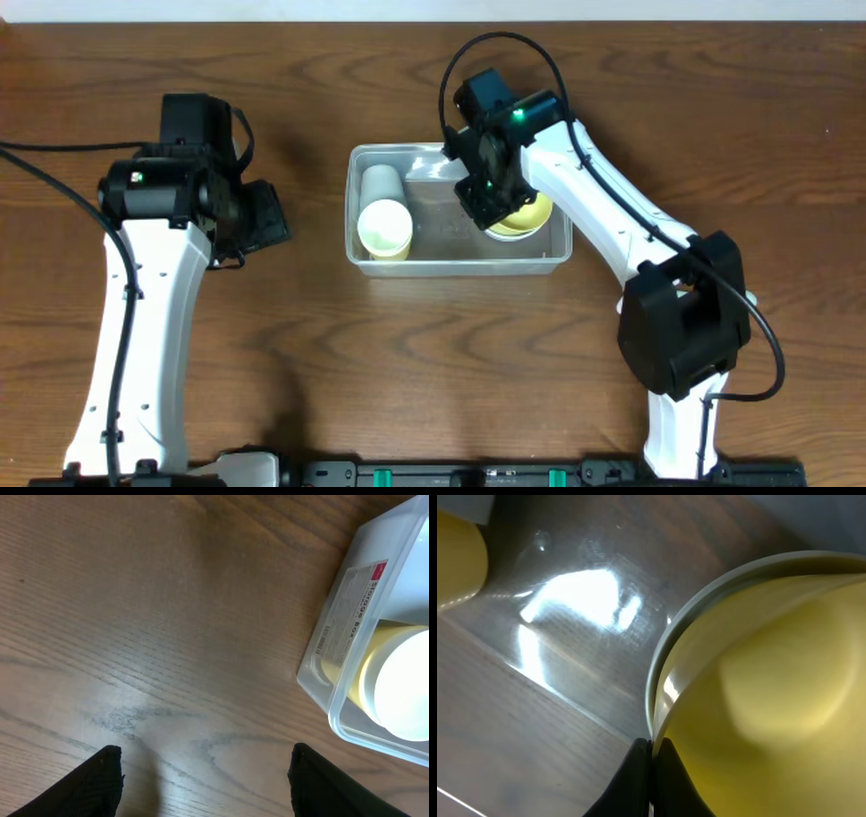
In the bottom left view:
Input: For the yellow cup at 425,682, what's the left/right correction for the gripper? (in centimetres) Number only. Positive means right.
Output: +15.1
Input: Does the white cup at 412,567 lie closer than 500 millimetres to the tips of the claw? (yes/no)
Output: Yes
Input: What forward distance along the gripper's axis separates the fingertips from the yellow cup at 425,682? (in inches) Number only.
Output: 3.7
